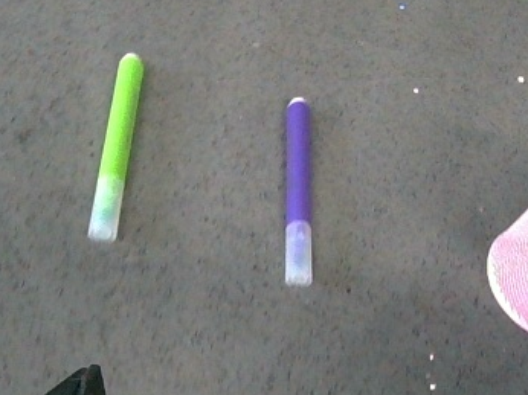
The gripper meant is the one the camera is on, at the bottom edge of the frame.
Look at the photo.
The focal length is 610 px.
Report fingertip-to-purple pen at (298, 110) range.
32.2 centimeters

